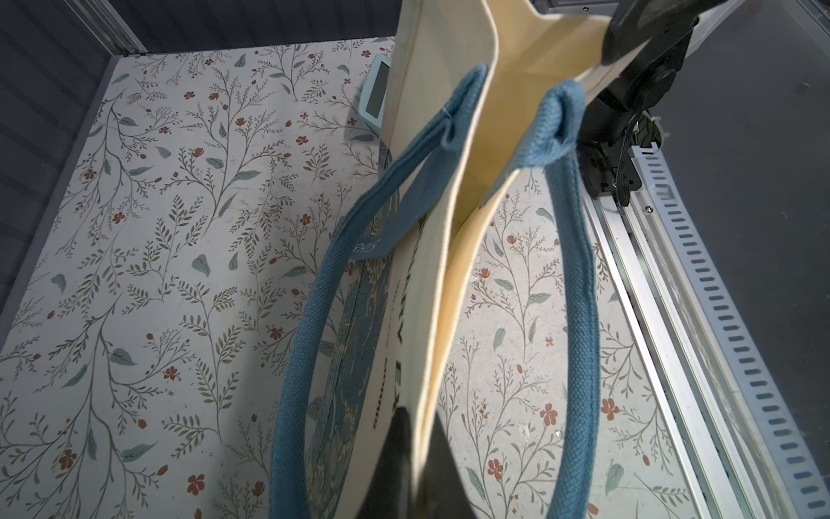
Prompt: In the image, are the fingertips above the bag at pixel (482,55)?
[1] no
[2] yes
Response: 1

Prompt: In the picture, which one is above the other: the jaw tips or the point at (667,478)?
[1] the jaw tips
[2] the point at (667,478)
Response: 1

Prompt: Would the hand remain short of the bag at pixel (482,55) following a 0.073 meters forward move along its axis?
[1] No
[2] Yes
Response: 1

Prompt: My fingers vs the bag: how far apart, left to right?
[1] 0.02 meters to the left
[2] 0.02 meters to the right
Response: 2

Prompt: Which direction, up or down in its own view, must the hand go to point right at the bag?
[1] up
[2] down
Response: 1

